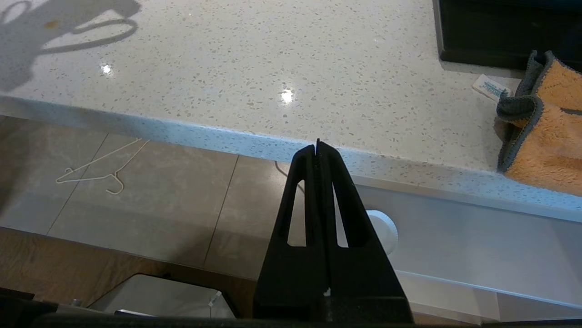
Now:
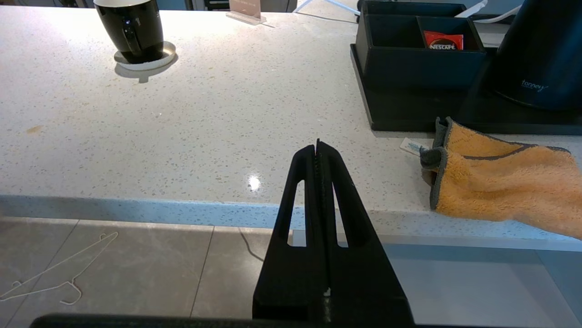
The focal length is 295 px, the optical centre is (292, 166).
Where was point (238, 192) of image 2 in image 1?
[272, 122]
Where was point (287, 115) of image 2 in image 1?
[337, 30]
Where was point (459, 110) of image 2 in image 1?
[561, 40]
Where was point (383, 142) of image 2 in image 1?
[452, 77]
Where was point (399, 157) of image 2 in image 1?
[469, 99]
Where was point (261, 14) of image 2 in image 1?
out of view
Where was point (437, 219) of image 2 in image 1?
[501, 182]
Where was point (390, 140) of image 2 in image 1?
[461, 76]
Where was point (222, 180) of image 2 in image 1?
[254, 106]
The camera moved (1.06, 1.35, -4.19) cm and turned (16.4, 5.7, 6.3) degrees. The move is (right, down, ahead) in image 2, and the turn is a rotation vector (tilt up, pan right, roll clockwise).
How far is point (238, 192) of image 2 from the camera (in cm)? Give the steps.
In image 1: (272, 122)
Lens distortion: small
Corrected for the turn = (272, 122) rotated by (-16.4, -5.7, -6.3) degrees = (242, 211)
Shift in y = 211 - 192 = 19 px
Pixels from centre = 211 - 166 = 45 px
Depth = (focal length * move down - pixels from centre * move ahead) / shift = (295 * 1.35 - 45 * (-4.19)) / 19 = (398.25 - (-188.55)) / 19 = 586.8 / 19 = 30.9 cm
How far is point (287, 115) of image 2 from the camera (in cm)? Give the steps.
In image 1: (337, 30)
Lens distortion: small
Corrected for the turn = (337, 30) rotated by (-16.4, -5.7, -6.3) degrees = (295, 121)
Shift in x = 295 - 287 = 8 px, too small to triangulate
Depth by eye: about 39.0 cm
